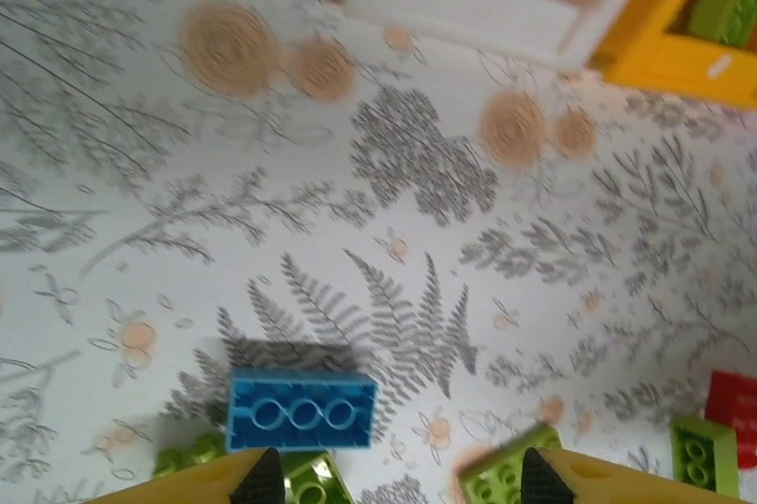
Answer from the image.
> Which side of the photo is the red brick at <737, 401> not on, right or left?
left
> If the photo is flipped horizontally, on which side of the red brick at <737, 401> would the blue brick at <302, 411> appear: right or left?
right
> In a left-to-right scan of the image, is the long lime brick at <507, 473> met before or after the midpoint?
after
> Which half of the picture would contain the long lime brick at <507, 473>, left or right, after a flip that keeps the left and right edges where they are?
right
